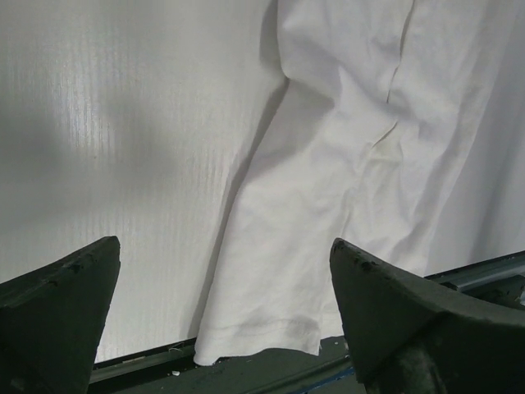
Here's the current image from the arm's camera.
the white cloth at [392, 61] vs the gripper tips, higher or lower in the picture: Higher.
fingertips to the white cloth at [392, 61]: 7.1 inches.
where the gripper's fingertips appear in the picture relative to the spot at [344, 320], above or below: Above.
